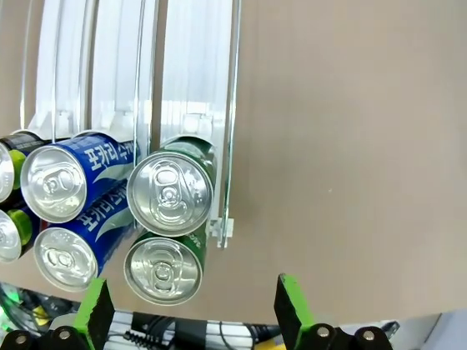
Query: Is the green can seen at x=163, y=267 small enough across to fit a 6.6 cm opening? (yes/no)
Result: Yes.
